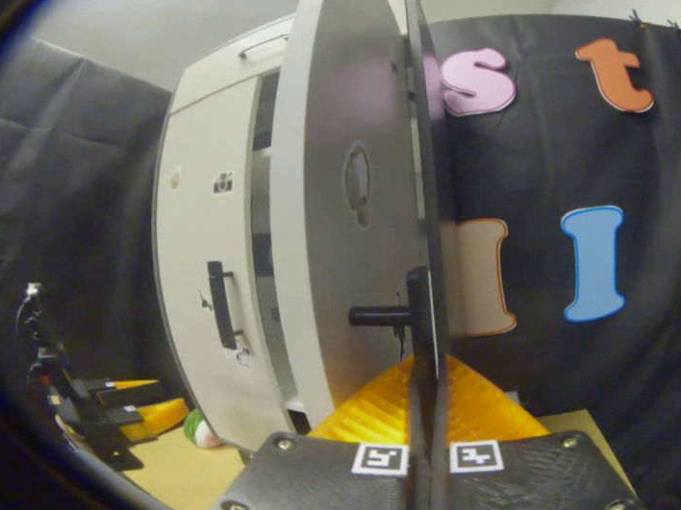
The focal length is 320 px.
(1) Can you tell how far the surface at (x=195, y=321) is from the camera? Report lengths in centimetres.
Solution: Its depth is about 46.4 centimetres.
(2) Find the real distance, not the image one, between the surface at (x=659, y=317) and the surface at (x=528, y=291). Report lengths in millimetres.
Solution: Approximately 399 millimetres.
